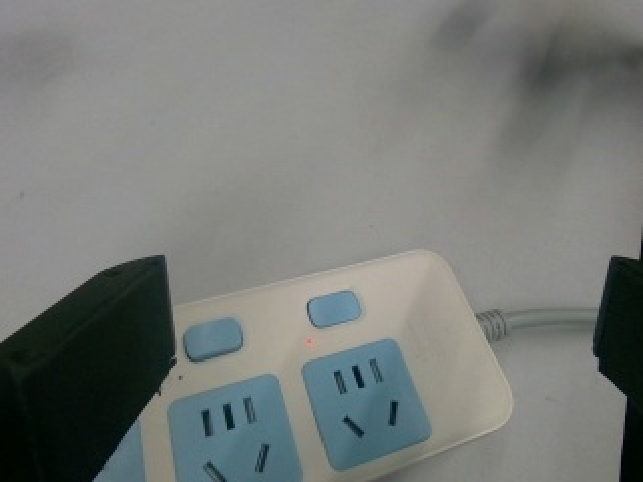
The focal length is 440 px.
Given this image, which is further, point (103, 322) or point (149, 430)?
point (149, 430)

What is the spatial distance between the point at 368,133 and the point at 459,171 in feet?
0.179

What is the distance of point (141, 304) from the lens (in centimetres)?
7.9

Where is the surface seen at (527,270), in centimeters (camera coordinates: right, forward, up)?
(10.0, 20.7, -1.4)

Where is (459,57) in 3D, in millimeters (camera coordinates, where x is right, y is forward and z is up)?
(94, 291, 125)

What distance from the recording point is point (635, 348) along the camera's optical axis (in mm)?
68

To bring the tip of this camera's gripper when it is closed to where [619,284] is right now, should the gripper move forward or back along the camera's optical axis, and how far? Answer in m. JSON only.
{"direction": "back", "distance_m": 0.042}

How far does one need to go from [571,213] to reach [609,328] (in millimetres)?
180

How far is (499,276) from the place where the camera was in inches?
8.01

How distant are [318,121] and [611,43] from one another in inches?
9.85

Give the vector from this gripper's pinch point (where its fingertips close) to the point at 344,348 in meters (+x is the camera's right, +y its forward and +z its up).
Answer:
(-0.008, 0.035, -0.029)

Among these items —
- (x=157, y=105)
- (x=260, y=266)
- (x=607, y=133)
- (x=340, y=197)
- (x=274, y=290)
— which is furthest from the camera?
(x=607, y=133)

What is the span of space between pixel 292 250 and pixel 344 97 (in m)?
0.110

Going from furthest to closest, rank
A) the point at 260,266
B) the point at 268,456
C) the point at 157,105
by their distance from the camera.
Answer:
the point at 157,105, the point at 260,266, the point at 268,456

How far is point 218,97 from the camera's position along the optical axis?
0.248 meters

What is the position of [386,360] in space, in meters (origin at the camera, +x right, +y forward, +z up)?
(0.022, 0.147, -0.041)

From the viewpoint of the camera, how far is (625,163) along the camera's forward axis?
25.2cm

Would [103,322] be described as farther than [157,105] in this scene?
No

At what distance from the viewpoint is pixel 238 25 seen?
285 mm

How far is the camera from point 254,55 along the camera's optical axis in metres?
0.271

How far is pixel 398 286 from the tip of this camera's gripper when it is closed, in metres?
0.053

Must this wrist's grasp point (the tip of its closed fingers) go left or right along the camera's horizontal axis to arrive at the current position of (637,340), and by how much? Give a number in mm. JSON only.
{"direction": "right", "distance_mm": 35}

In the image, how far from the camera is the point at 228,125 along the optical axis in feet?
0.780

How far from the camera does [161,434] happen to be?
0.427ft

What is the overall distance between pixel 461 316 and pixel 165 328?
10.9 centimetres

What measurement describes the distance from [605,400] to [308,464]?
0.132 m

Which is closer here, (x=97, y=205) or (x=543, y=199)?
(x=97, y=205)
